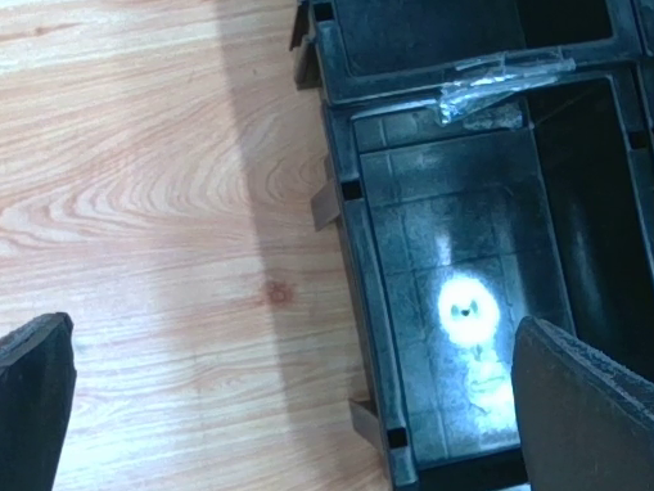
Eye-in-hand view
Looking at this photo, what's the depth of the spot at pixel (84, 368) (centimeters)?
36.0 centimeters.
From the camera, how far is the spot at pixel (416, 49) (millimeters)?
384 millimeters.
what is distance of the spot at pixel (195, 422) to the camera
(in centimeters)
36.4 centimeters.
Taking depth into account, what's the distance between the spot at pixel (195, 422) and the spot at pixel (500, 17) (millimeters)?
231 millimeters.
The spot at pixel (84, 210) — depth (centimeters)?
36.5 centimeters.
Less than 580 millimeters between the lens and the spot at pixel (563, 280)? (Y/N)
Y.
